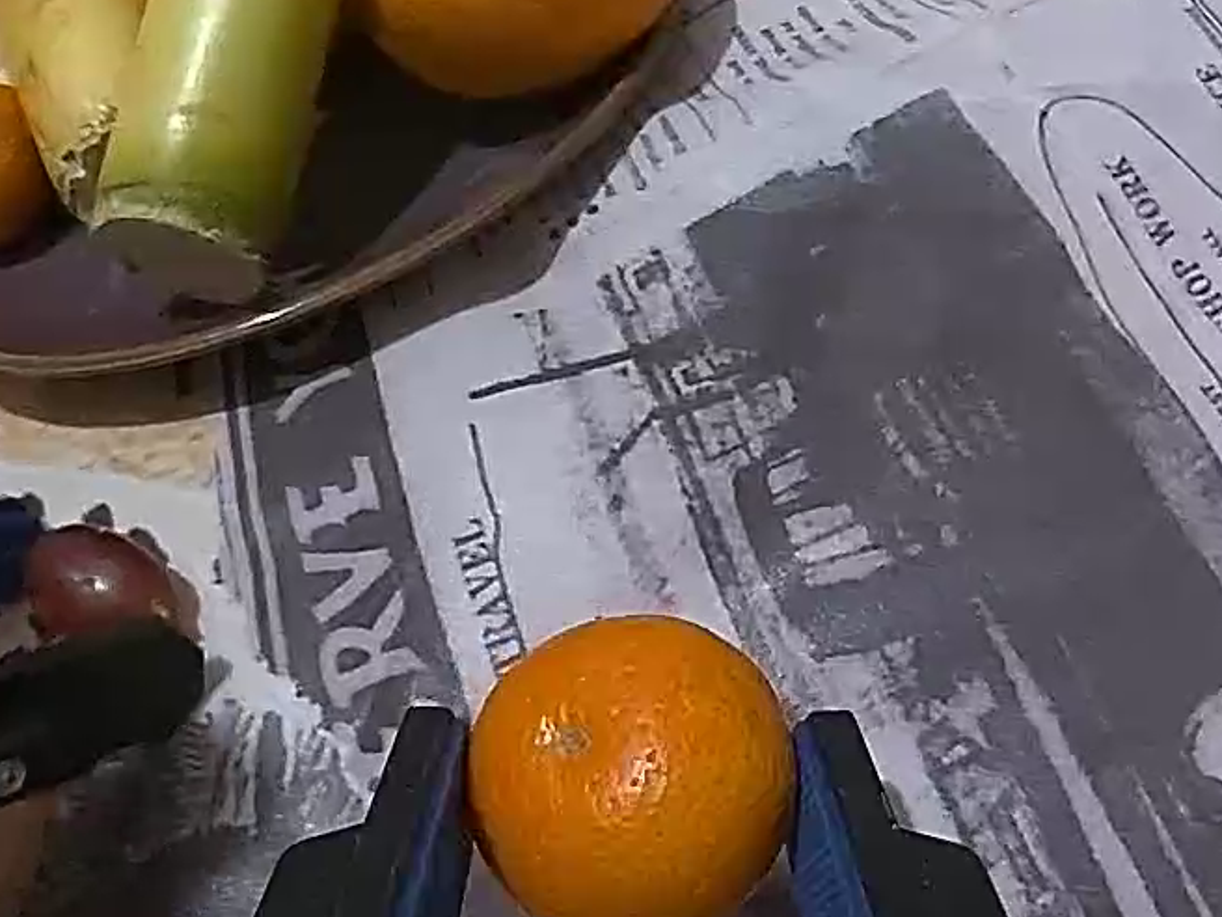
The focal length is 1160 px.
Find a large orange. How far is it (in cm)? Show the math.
Position in the image: (626, 761)
Edges: (468, 780), (790, 780)
Span in pixels = 790 − 468 = 322 px
True span ≈ 3.1 cm
Depth = focal length × true span ÷ span in pixels = 1160 × 3.1 ÷ 322 = 11.2 cm
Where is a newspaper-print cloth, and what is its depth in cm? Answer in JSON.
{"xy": [1174, 299], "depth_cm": 16.2}
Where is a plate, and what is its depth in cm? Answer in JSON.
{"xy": [408, 172], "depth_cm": 21.6}
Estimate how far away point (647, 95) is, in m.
0.21
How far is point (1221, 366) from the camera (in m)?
0.15
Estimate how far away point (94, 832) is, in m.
0.15
